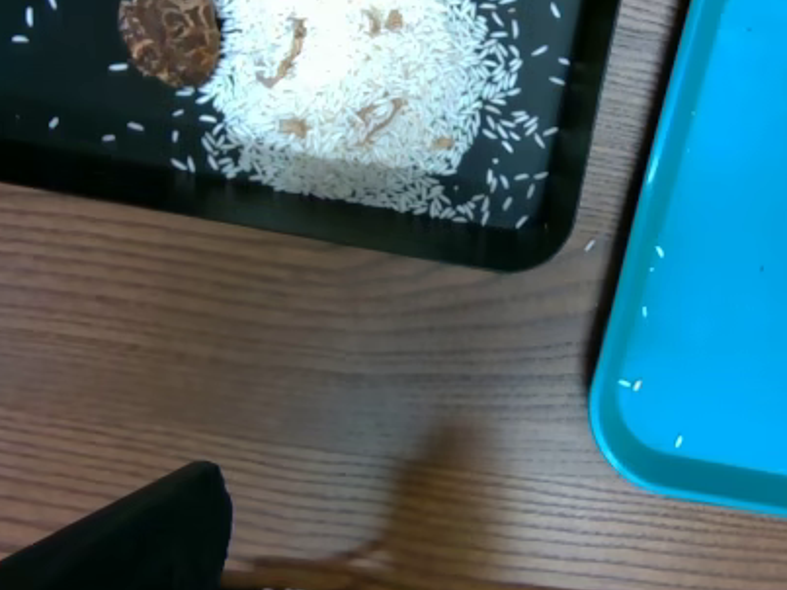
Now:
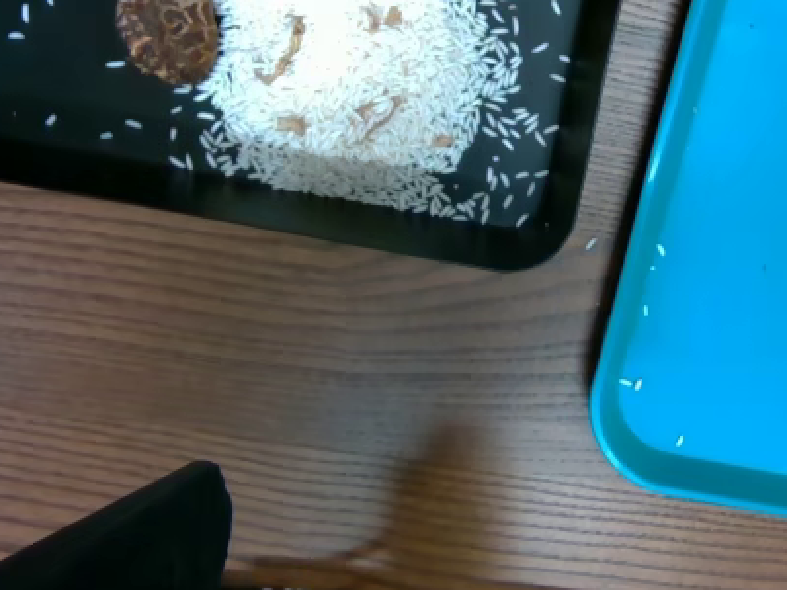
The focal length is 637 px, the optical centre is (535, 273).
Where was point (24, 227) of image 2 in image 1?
[26, 229]
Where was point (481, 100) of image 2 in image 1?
[481, 103]
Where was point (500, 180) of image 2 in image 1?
[500, 182]
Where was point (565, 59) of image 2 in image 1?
[564, 62]
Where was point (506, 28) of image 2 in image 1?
[506, 31]
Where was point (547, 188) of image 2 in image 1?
[547, 190]
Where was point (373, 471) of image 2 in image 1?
[374, 472]
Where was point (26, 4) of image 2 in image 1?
[29, 8]
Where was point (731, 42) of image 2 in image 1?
[729, 45]
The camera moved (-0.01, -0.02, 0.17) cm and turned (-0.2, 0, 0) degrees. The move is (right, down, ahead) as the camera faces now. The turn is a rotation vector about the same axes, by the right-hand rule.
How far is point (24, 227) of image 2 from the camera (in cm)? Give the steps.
In image 1: (26, 229)
Lens distortion: small
Corrected for the turn = (26, 229) rotated by (0.2, 0, 0) degrees = (26, 227)
Disparity in x = 26 − 24 = 2 px, too small to triangulate
Depth ≈ 26.8 cm
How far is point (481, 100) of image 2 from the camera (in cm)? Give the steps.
In image 1: (481, 103)
Lens distortion: small
Corrected for the turn = (481, 103) rotated by (0.2, 0, 0) degrees = (481, 101)
Disparity in y = 101 − 100 = 1 px, too small to triangulate
Depth ≈ 26.0 cm
